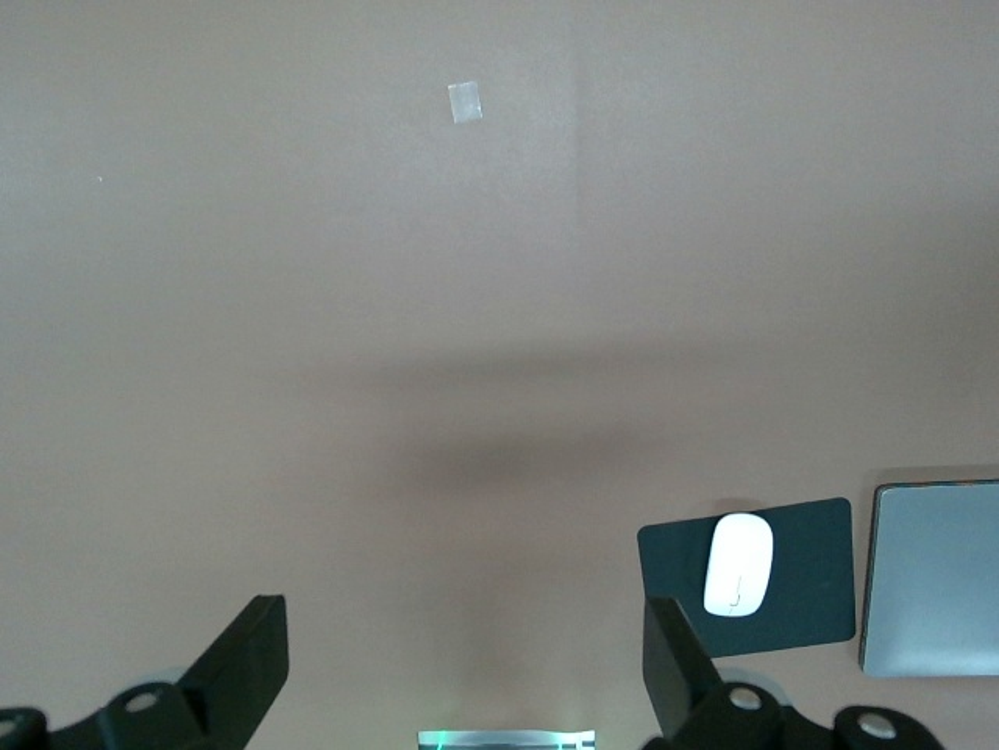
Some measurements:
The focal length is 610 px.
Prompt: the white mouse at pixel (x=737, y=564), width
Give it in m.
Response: 0.058 m

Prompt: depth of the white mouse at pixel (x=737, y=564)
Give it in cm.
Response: 58.0 cm

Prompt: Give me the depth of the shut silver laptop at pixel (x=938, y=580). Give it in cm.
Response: 58.8 cm

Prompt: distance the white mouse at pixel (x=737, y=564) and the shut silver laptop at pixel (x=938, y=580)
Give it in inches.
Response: 8.0 in

